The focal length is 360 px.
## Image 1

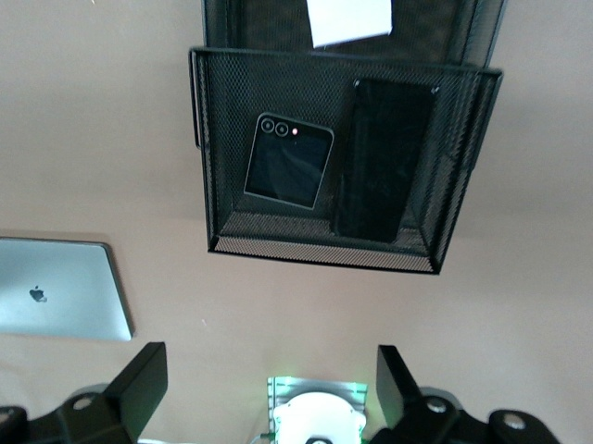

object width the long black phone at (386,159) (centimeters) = 7
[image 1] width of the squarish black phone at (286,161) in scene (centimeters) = 7
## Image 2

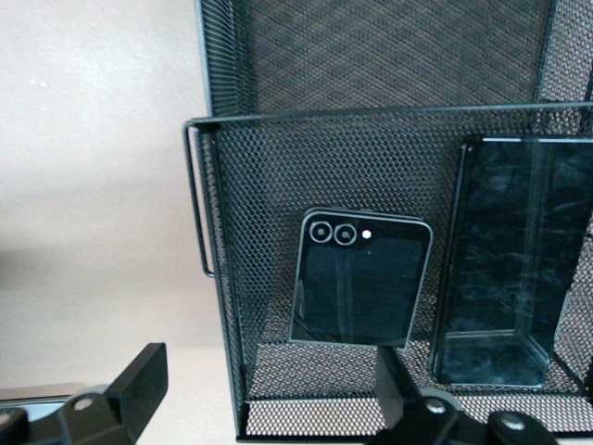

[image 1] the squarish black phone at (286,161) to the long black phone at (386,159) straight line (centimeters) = 9
